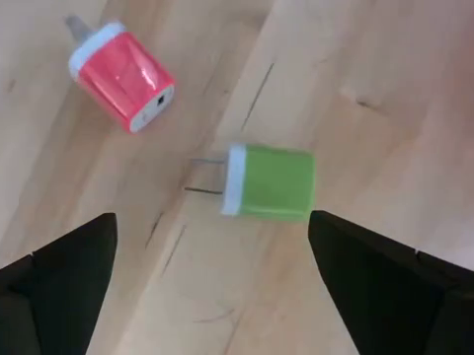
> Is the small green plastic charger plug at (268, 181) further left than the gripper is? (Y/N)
N
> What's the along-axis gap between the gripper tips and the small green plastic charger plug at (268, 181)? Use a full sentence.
The approach depth from the fingertips to the small green plastic charger plug at (268, 181) is about 2.3cm.
